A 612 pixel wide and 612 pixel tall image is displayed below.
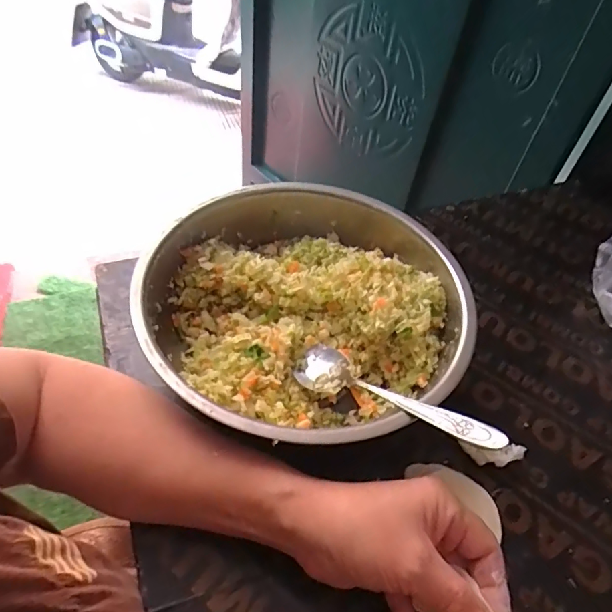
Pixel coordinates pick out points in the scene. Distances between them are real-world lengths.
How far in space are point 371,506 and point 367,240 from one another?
0.258 metres

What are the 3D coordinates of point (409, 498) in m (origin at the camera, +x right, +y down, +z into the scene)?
(0.059, 0.109, 0.270)

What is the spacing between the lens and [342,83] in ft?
2.707

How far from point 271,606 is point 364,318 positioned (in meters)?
0.214

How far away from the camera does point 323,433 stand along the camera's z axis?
0.280m

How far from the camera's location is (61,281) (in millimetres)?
1402

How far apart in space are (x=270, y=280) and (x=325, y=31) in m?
0.615

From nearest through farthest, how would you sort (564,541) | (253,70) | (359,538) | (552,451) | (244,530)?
(359,538)
(244,530)
(564,541)
(552,451)
(253,70)

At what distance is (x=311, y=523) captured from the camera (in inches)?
10.18

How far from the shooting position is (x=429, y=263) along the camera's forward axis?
412mm

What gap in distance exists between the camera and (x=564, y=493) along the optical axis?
0.357m

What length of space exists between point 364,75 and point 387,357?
0.583 meters

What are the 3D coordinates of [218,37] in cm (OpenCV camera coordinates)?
(-46.5, -143.1, 253.7)

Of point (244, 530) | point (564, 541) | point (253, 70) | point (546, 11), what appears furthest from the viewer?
point (253, 70)

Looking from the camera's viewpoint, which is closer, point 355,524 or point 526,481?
point 355,524

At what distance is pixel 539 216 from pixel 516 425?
299 millimetres

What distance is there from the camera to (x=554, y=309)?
1.595ft

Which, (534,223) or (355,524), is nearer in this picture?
(355,524)

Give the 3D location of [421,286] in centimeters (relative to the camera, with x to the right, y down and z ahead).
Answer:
(9.4, -1.6, 38.9)

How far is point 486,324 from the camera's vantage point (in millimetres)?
462

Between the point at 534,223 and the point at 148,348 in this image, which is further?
the point at 534,223

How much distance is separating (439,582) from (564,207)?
503 millimetres

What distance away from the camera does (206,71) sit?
8.598 feet
